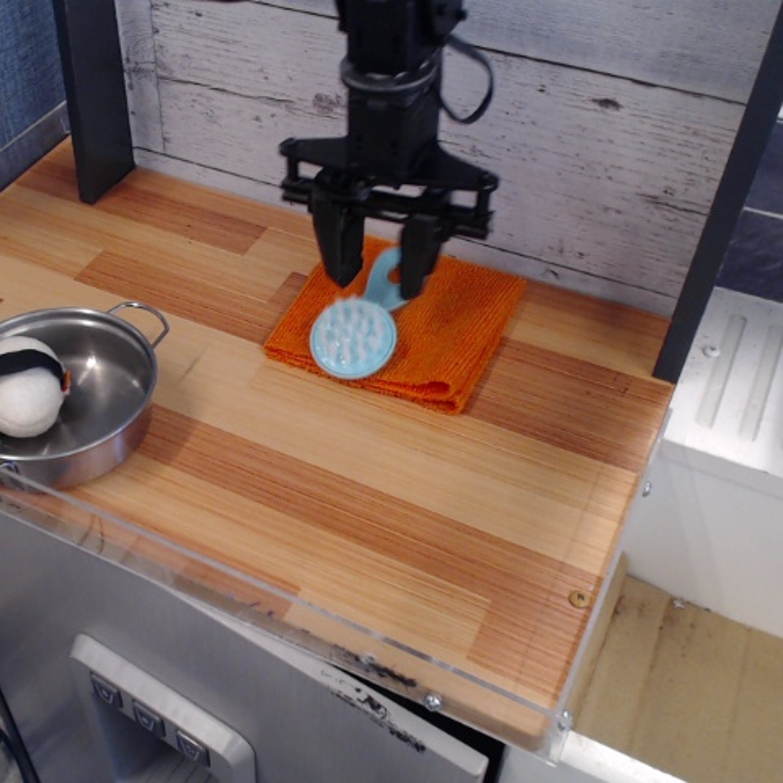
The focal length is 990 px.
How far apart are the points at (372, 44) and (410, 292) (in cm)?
12.0
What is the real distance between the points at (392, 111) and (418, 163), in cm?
3.5
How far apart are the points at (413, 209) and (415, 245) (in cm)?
1.6
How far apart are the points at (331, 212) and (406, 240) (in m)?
0.038
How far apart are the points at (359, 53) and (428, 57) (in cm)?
3.2
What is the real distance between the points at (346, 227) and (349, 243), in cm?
1.2
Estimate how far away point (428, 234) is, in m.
0.445
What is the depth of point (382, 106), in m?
0.419
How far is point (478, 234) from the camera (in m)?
0.444
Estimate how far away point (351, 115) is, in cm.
42.8
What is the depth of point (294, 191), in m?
0.478
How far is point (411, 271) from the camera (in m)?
0.464
